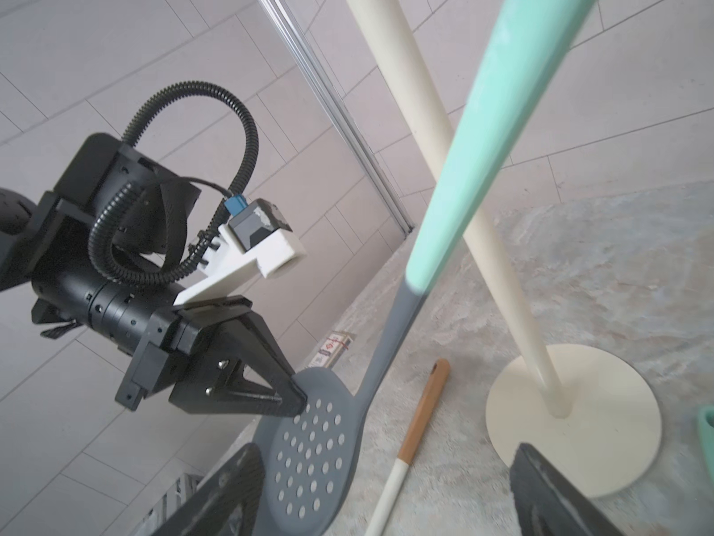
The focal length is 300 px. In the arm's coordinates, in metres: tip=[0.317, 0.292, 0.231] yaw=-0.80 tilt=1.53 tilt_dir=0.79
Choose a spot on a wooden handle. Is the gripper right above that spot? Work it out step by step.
Wooden handle: at (438, 376)
Going straight down, the gripper lands: below the picture
Error right in the picture ≈ -0.051 m
Error up in the picture ≈ 0.221 m
Picture right, in the arm's axes = (cos(yaw), sin(yaw)) = (cos(-0.80), sin(-0.80)) = (0.697, -0.717)
Picture up, in the arm's axes = (-sin(yaw), cos(yaw)) = (0.717, 0.697)
Move = error right · picture right + error up · picture up = -0.051 · (0.697, -0.717) + 0.221 · (0.717, 0.697) = (0.123, 0.191) m
New position = tip + move = (0.317, 0.292) + (0.123, 0.191) = (0.440, 0.483) m
Length of the move = √(0.123² + 0.191²) = 0.227 m
Lined up (within 0.02 m)? 0.227 ≥ 0.02, so no
